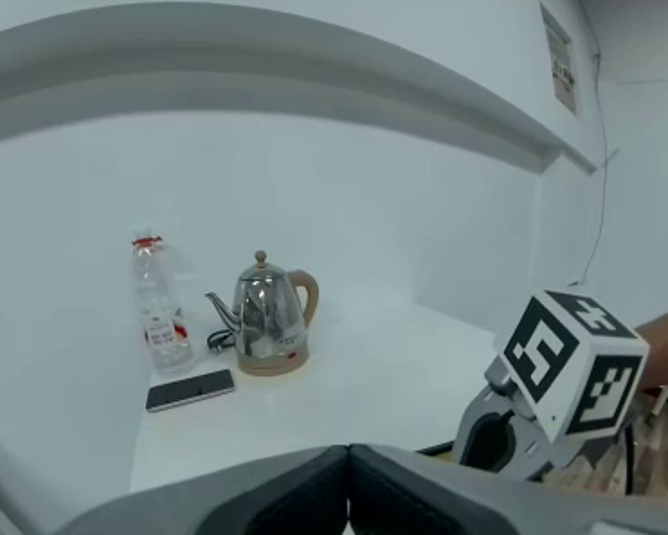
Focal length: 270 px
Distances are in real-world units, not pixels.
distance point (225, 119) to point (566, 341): 27.1 in
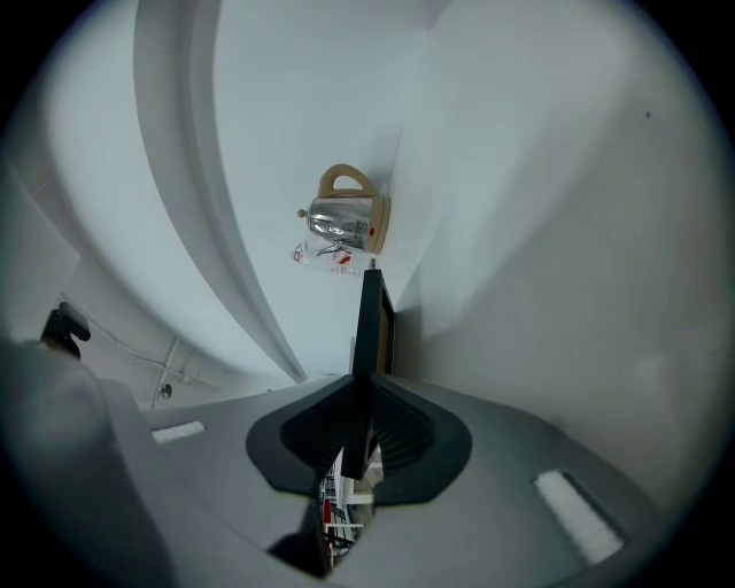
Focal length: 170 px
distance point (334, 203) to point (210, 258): 25.9 in
